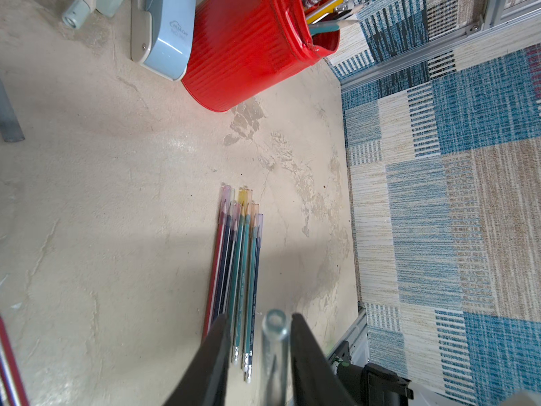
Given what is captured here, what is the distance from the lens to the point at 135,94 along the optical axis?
201 millimetres

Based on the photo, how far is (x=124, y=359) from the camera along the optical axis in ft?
0.587

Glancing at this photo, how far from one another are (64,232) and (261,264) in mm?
227

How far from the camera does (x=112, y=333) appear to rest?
174 mm

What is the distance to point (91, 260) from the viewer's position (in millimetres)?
166

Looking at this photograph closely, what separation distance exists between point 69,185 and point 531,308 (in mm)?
850

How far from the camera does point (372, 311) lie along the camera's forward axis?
28.27 inches

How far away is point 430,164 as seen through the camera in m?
0.650

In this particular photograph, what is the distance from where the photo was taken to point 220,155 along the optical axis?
281 millimetres

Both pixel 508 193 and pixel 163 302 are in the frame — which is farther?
pixel 508 193

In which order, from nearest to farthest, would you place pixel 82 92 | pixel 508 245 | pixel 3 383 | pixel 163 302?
1. pixel 3 383
2. pixel 82 92
3. pixel 163 302
4. pixel 508 245

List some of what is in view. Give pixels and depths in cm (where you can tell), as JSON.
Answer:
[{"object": "capped pencils", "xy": [237, 264], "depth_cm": 28.3}, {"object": "clear cap", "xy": [276, 326]}]

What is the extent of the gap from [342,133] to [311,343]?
0.698 m

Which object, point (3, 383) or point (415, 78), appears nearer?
point (3, 383)

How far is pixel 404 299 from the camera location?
67.3cm

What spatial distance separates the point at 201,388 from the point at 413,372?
0.830 meters

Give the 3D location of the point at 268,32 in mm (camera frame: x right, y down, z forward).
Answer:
(-2, -131, 184)

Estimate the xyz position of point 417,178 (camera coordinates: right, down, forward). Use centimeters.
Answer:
(42.3, -6.6, 66.7)
